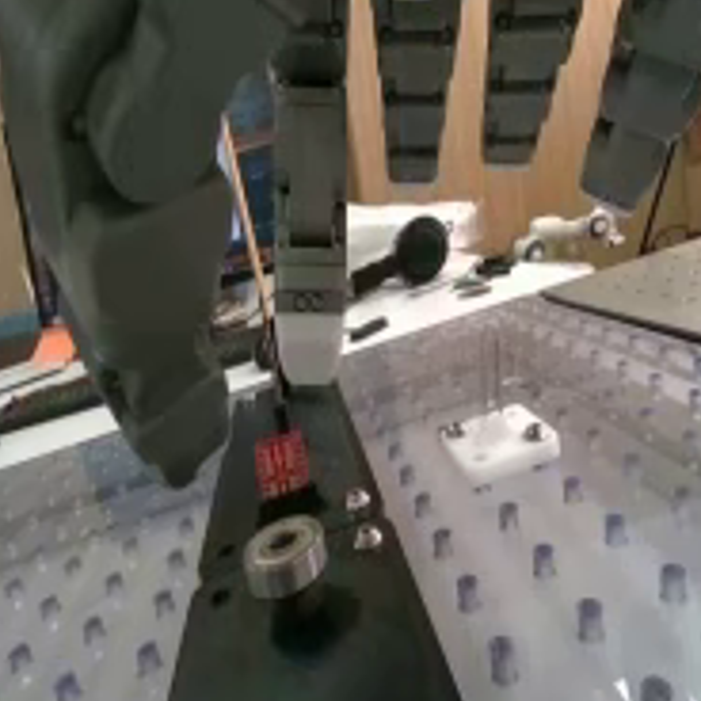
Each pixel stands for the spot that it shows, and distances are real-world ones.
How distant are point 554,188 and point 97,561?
2823 millimetres

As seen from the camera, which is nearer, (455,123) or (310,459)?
(310,459)

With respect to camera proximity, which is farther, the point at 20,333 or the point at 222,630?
the point at 20,333

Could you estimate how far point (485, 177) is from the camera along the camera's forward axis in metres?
2.573

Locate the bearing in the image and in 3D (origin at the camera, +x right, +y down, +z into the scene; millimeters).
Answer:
[287, 558], at (-17, 42, 142)

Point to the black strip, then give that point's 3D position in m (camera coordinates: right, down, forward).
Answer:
[382,676], at (0.008, 0.058, 0.122)

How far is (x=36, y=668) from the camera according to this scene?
0.176 metres

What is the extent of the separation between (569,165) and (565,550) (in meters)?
2.875

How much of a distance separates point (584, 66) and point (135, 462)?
2.917 meters

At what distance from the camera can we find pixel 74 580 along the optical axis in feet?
0.720

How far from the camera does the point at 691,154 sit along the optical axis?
2774mm

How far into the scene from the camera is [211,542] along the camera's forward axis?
20.1 centimetres

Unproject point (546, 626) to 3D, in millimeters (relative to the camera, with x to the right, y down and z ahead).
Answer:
(50, 53, 130)

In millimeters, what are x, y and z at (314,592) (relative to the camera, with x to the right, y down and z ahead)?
(-11, 54, 155)

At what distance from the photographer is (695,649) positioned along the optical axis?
0.113m

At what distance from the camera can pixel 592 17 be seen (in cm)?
260.5

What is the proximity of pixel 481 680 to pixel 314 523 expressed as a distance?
0.057 metres

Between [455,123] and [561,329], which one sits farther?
[455,123]

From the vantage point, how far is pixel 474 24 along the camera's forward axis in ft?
8.136
